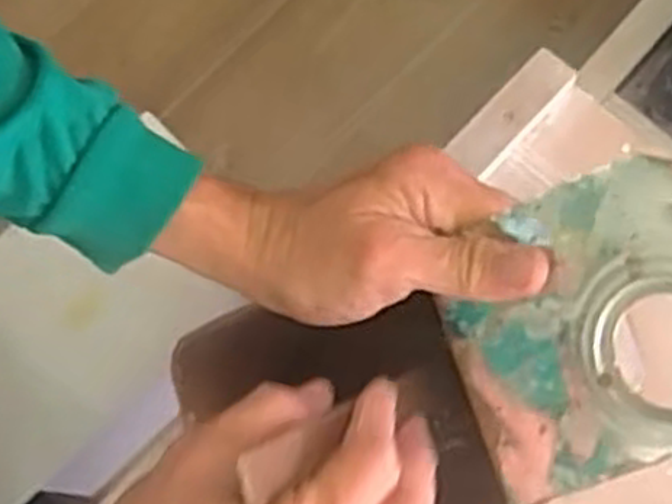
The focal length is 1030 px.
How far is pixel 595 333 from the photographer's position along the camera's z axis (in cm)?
35.9

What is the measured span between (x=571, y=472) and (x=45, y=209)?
21.6 centimetres

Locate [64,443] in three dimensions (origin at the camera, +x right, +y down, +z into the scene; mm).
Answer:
(-233, 163, 931)

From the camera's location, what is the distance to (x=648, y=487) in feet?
2.190

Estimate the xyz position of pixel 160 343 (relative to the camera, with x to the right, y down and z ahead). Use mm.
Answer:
(-154, 79, 937)

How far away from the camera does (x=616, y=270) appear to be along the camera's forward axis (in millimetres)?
355

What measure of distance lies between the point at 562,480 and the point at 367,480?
2.89 inches

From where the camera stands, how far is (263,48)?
132.3cm

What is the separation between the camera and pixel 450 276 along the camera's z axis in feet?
1.229

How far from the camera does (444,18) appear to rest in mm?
1325

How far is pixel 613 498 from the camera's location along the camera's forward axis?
66.8 centimetres

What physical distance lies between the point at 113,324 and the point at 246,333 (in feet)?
1.518

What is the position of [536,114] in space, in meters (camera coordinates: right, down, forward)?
(0.141, -0.097, 0.715)

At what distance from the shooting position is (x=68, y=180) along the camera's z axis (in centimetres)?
38.9

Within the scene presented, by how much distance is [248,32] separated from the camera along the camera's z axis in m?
1.339
